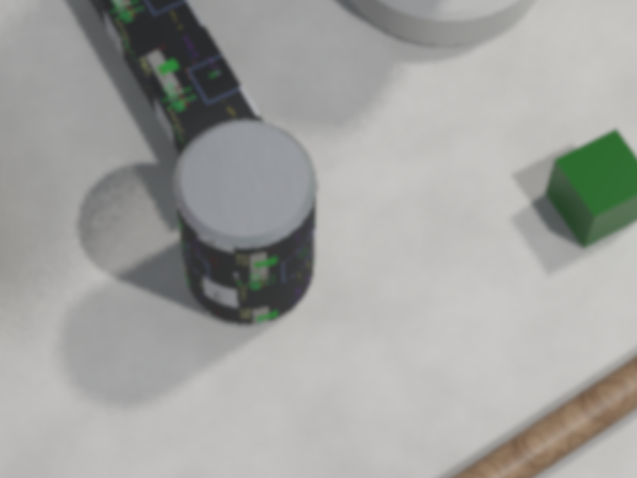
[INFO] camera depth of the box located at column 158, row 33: 102.1 centimetres
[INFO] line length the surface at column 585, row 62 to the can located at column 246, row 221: 27.9 centimetres
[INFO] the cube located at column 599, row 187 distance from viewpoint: 97.7 centimetres
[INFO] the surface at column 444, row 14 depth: 103.4 centimetres
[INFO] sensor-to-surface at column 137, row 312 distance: 98.5 centimetres
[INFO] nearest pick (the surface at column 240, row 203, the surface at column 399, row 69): the surface at column 240, row 203
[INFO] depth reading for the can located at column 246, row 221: 88.8 centimetres
